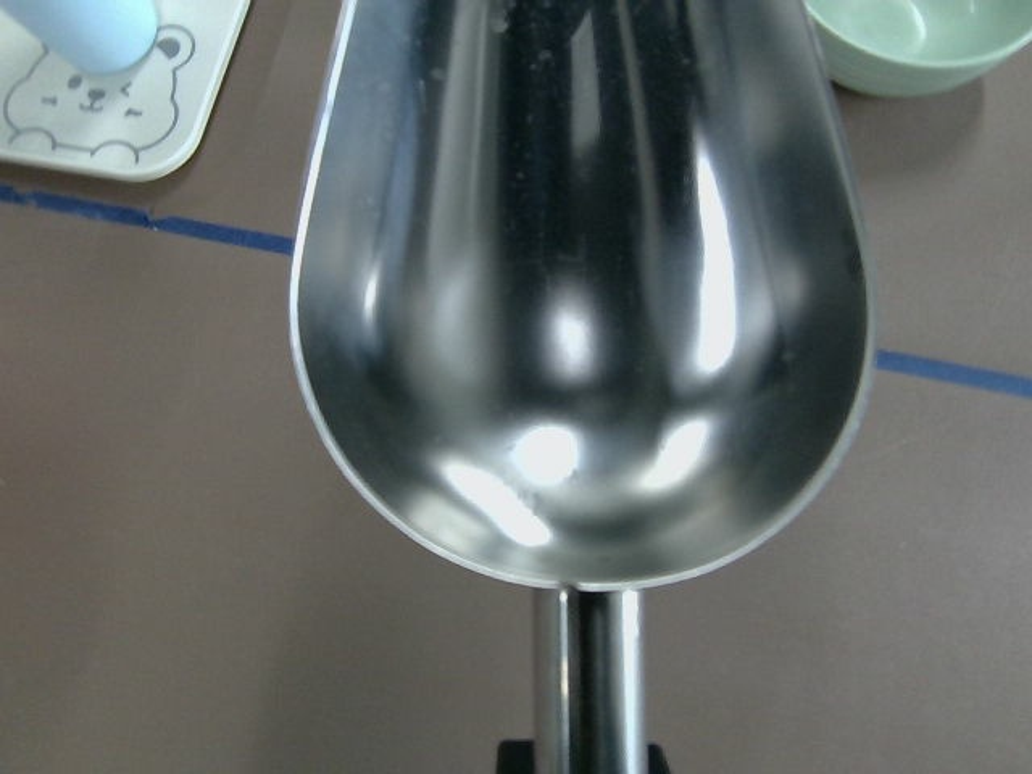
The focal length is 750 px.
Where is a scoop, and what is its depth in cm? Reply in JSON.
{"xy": [582, 291], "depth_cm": 15.9}
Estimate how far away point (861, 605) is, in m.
0.331
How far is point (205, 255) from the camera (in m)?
0.385
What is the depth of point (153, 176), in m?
0.391
